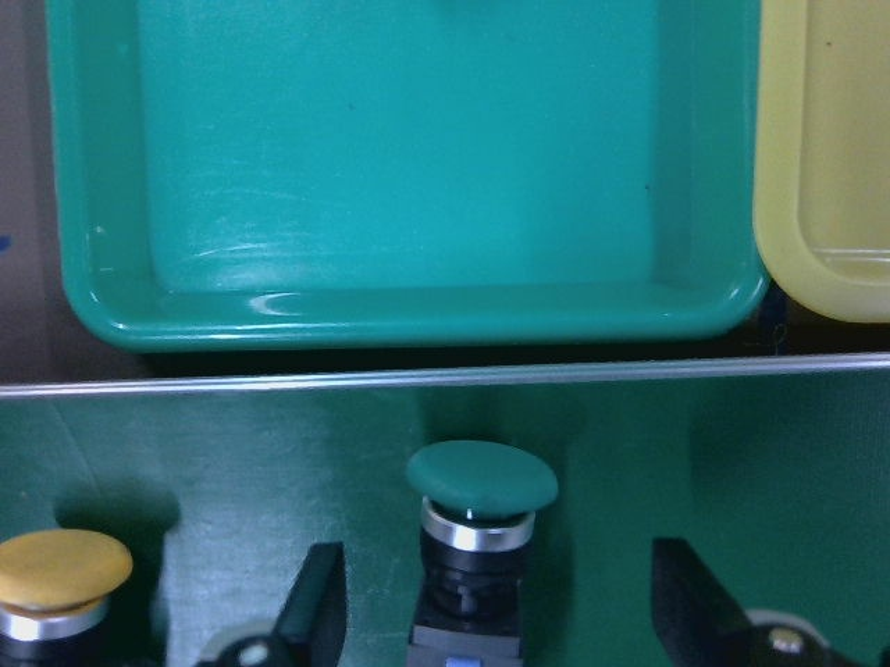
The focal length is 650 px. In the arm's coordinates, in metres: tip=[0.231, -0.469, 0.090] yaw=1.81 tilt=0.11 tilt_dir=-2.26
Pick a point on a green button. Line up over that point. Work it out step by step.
Green button: at (487, 480)
Going straight down, the gripper lands at: (495, 555)
Gap right in the image ≈ -0.001 m
Gap up in the image ≈ 0.017 m
Image right, in the arm's axes = (cos(yaw), sin(yaw)) = (cos(1.81), sin(1.81)) = (-0.237, 0.972)
Image up, in the arm's axes = (-sin(yaw), cos(yaw)) = (-0.972, -0.237)
Move = gap right × image right + gap up × image up = -0.001 × (-0.237, 0.972) + 0.017 × (-0.972, -0.237) = (-0.016, -0.005) m
New position = tip + move = (0.231, -0.469) + (-0.016, -0.005) = (0.215, -0.474) m
Length of the move = √((-0.016)² + (-0.005)²) = 0.017 m
Lined up before the move (within 0.02 m)? 0.017 < 0.02, so yes
